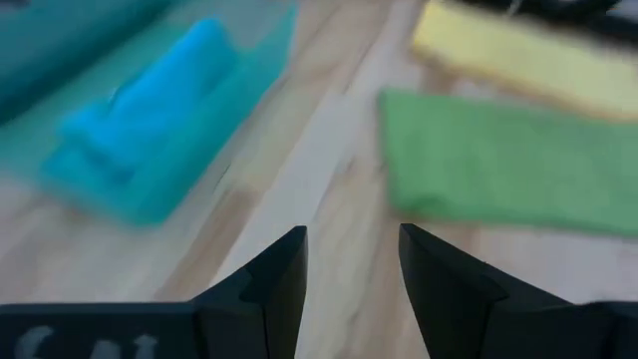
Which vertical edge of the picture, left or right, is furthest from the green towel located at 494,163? left
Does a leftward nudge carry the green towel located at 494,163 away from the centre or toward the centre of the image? toward the centre
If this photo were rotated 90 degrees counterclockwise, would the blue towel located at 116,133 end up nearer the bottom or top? bottom
